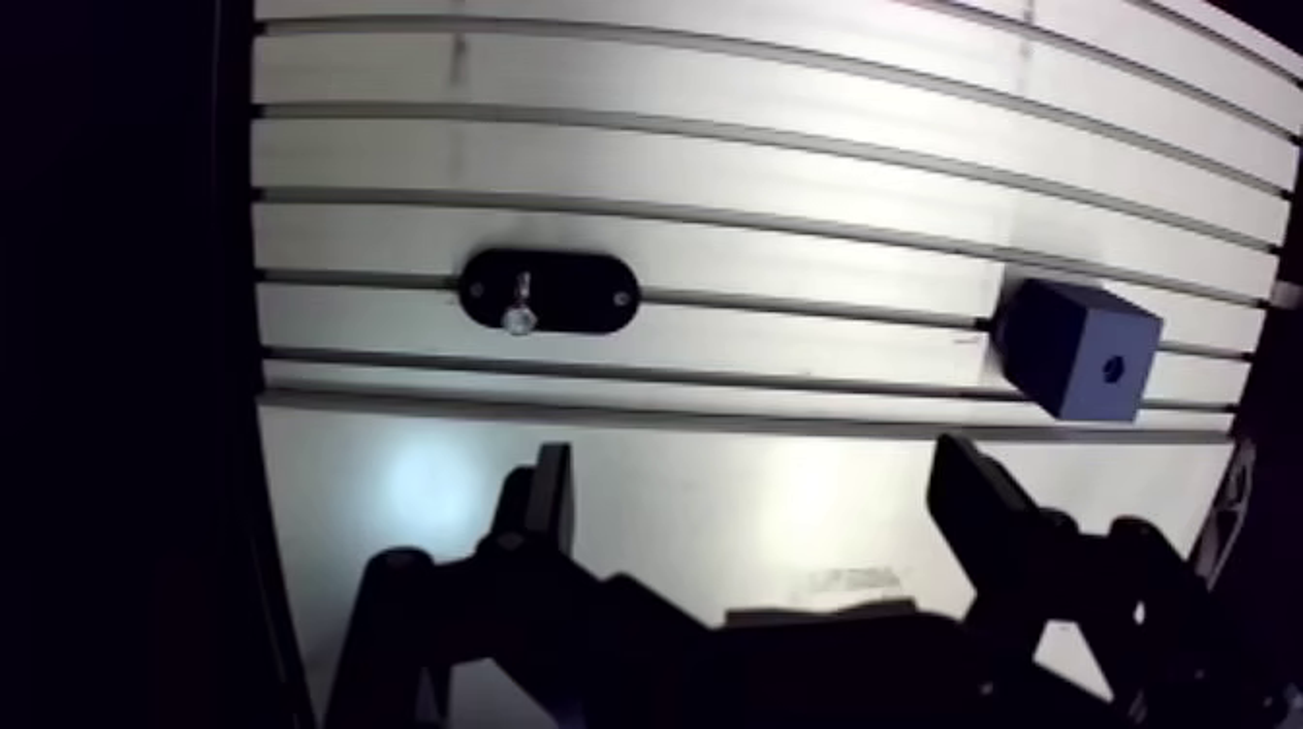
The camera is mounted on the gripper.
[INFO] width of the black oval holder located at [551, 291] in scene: 4.7 cm
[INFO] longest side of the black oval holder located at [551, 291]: 10.5 cm
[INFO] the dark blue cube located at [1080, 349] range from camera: 39.3 cm
